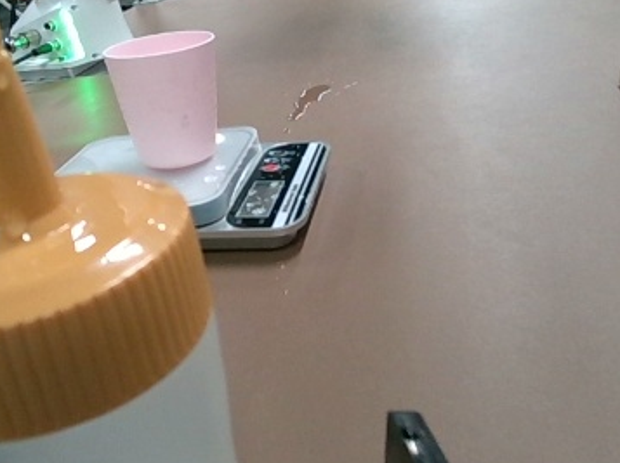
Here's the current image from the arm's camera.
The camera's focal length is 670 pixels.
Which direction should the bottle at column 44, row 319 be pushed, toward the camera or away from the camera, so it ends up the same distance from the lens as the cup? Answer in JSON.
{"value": "away from the camera"}

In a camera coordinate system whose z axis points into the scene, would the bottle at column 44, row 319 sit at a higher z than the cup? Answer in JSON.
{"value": "no"}

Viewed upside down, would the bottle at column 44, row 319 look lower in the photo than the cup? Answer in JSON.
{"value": "no"}

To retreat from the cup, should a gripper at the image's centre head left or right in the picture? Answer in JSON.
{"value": "right"}

